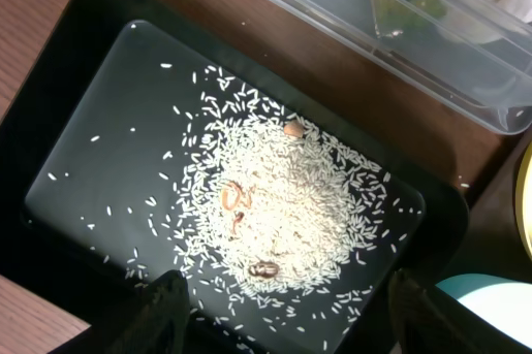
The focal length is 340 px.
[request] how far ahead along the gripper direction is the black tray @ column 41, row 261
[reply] 9.9 cm in the pointing direction.
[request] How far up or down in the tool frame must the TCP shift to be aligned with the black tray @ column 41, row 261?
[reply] Shift 7.9 cm down.
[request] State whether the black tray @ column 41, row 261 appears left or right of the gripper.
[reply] Left for the black tray @ column 41, row 261.
